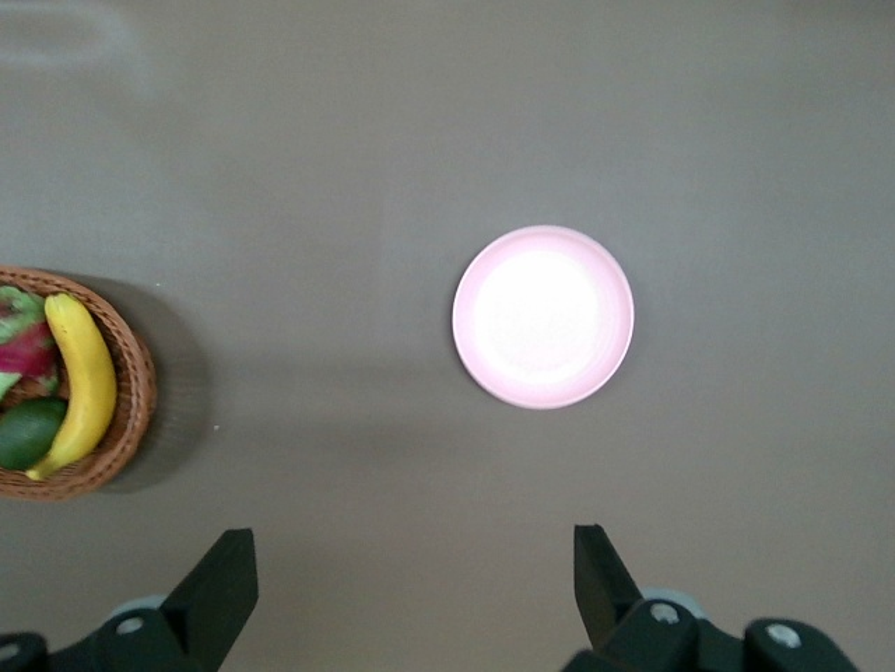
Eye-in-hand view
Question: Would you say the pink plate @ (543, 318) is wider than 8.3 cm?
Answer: yes

